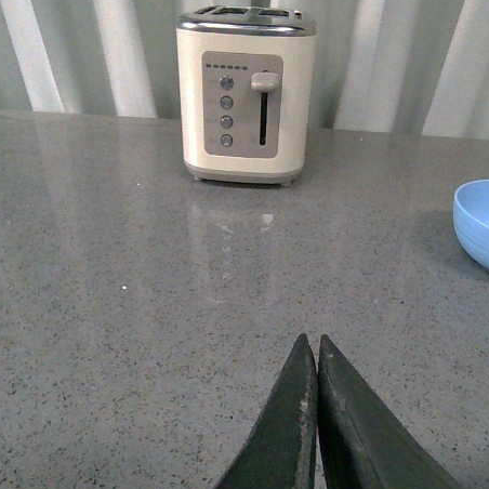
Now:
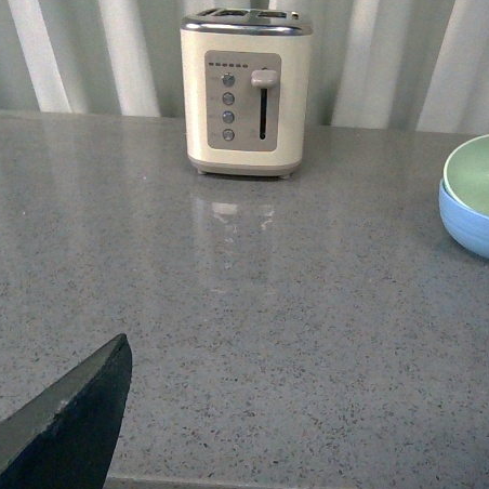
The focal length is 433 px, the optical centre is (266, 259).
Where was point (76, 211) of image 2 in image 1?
[64, 220]
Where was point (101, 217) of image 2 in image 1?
[90, 228]
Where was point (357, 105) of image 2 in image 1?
[361, 108]
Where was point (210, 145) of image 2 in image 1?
[207, 151]
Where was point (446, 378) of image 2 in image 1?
[460, 415]
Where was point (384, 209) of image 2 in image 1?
[390, 220]
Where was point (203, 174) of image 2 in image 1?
[200, 181]
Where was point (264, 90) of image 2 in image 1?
[264, 94]
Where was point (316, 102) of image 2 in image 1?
[318, 104]
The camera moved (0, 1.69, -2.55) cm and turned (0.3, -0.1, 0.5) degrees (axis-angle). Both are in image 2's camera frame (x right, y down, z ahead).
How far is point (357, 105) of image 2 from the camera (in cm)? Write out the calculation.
In image 1: (361, 108)
Lens distortion: small
Corrected for the turn = (361, 108) rotated by (-0.3, 0.1, -0.5) degrees = (360, 110)
Disparity in y = 110 − 105 = 5 px, too small to triangulate
Estimated depth ≈ 76.6 cm
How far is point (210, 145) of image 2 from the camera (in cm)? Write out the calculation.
In image 1: (207, 151)
Lens distortion: small
Corrected for the turn = (207, 151) rotated by (-0.3, 0.1, -0.5) degrees = (207, 154)
Disparity in y = 154 − 145 = 9 px, too small to triangulate
Estimated depth ≈ 52.1 cm
